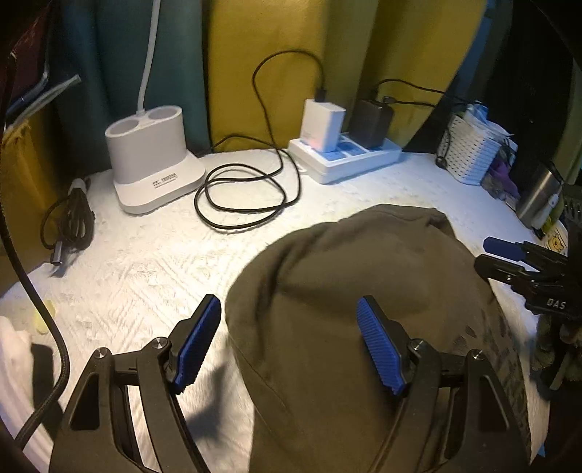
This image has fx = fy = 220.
distance from camera to the white quilted table cover at pixel (146, 262) (cm) = 15.0
viewer distance to point (151, 80) (cm) = 15.4
sensor-to-point (139, 167) distance (cm) = 18.7
lens-to-olive-brown garment at pixel (327, 321) distance (cm) = 13.2
estimated depth of point (311, 401) (cm) = 9.6
camera depth of point (418, 100) (cm) = 27.0
